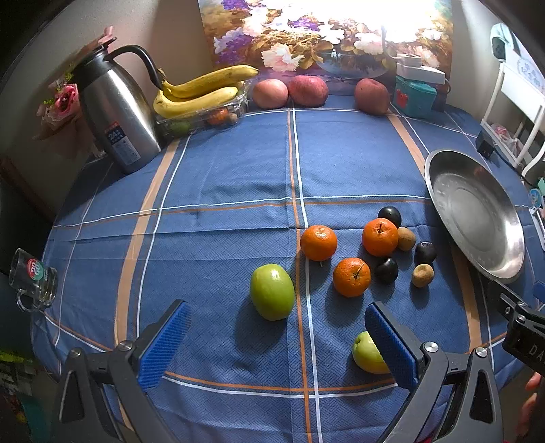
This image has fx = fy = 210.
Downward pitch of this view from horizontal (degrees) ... 57
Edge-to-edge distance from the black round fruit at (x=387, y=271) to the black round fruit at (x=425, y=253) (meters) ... 0.037
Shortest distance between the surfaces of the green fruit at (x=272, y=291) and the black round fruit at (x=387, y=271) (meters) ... 0.083
